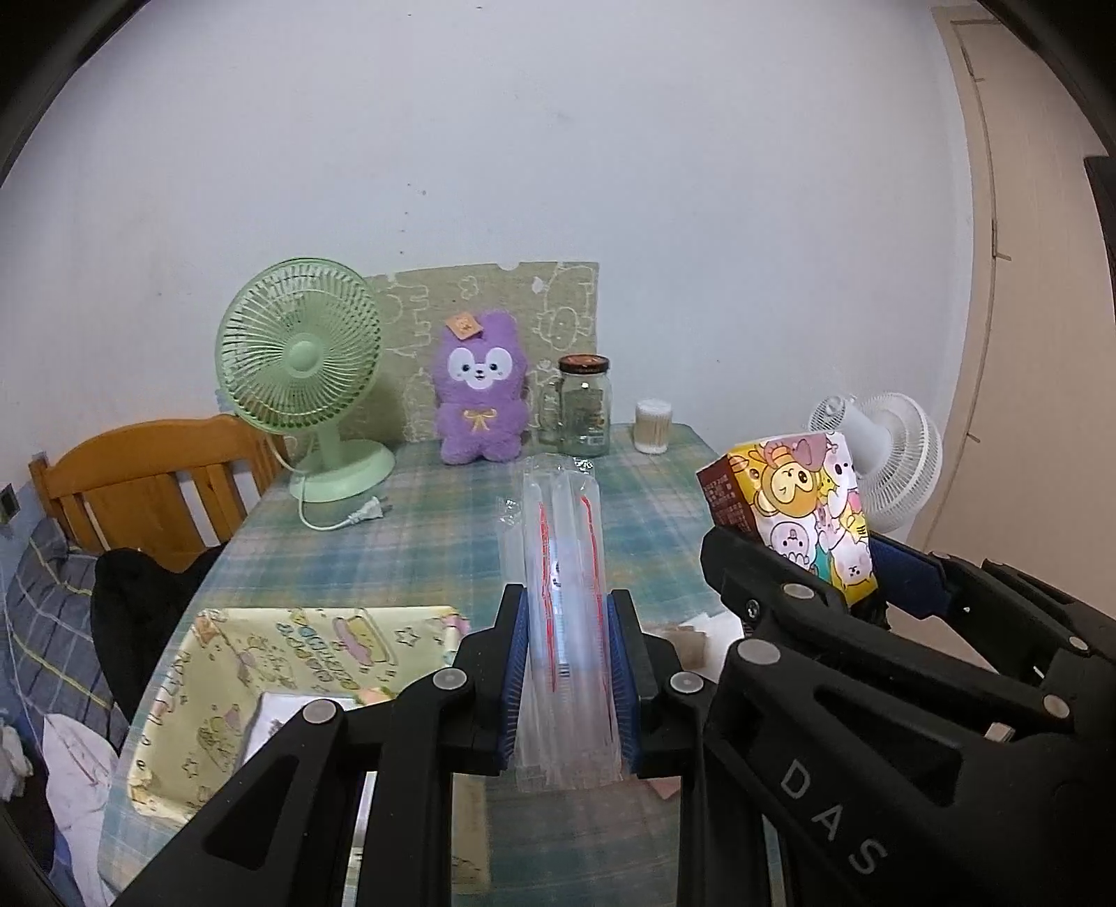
Operator: Width of the purple plush greater than 10 in? Answer yes or no.
Robot: No
Operator: Need to know how long the purple plush is before moving on.
Robot: 7.1 in
Operator: Guess how far the purple plush is from the lens.
Robot: 22.9 in
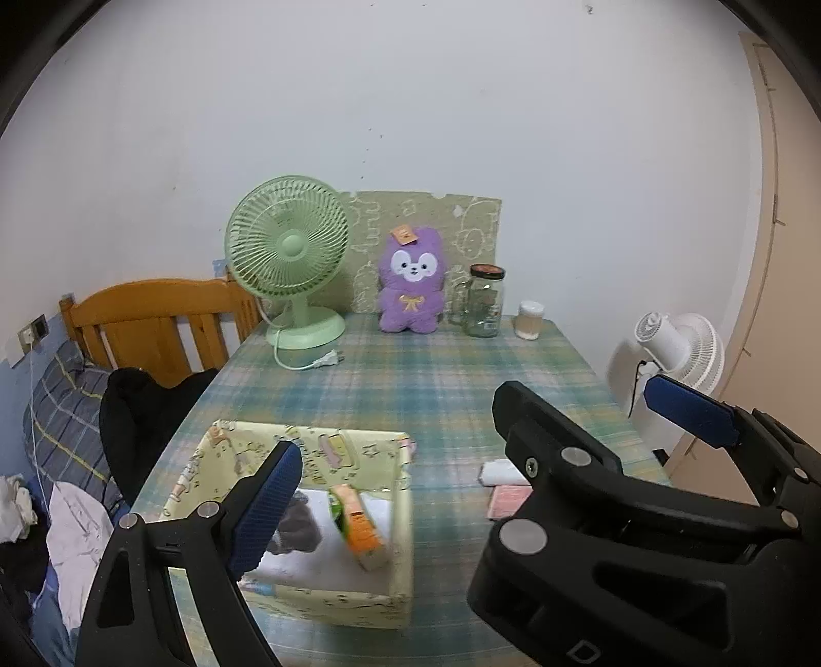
Operator: Guess how far the green fan is from the lens.
Robot: 17.2 in
